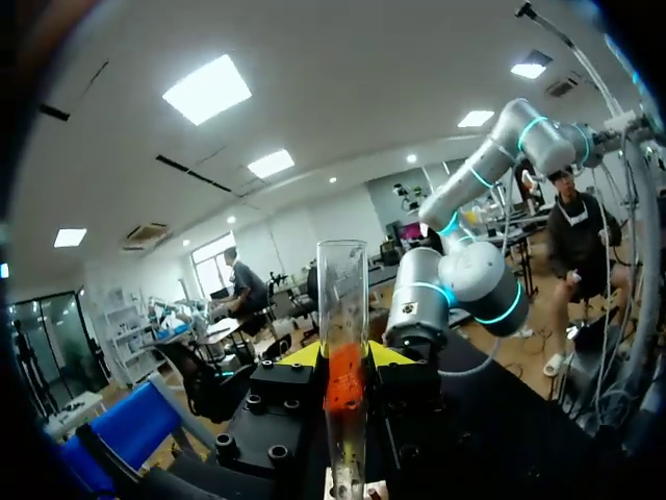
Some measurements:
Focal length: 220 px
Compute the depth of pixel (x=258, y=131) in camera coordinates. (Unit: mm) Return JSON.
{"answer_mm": 2022}
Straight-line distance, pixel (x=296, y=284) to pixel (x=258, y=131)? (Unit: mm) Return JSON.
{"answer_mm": 2770}
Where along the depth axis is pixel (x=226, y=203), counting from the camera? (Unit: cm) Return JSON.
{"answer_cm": 360.5}
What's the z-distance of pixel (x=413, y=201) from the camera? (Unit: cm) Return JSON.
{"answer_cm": 226.0}
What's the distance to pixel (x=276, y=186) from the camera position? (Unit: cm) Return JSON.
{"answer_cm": 367.2}
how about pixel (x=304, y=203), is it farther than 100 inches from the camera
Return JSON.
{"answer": true}
